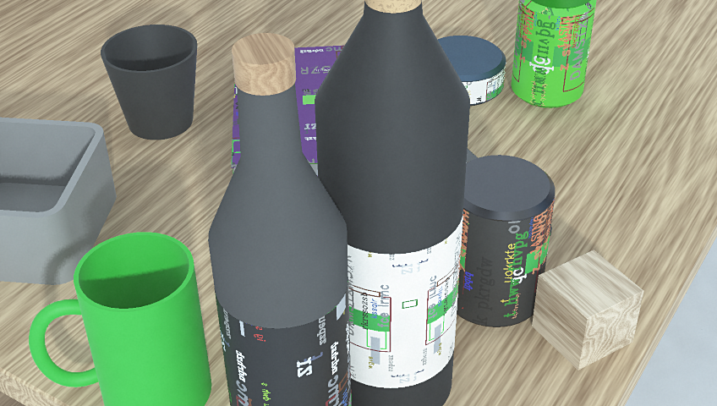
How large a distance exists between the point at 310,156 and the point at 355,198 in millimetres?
338

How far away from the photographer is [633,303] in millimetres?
721

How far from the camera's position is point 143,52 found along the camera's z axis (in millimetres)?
976

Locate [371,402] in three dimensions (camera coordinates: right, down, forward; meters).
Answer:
(0.009, 0.131, 0.679)

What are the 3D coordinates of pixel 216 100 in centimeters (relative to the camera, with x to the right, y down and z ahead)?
(-14.0, -10.1, 101.3)

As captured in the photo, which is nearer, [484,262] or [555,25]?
[484,262]

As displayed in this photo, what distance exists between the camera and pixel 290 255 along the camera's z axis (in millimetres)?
533

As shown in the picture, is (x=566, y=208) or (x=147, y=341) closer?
(x=147, y=341)

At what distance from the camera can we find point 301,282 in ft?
1.77

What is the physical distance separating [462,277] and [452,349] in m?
0.07

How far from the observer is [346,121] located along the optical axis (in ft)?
1.82

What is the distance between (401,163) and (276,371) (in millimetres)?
137

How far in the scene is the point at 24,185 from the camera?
903 mm

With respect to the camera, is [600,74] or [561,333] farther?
[600,74]

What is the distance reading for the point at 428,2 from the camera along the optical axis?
3.834 feet

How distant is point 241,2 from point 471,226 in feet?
1.85

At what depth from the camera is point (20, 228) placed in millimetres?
773
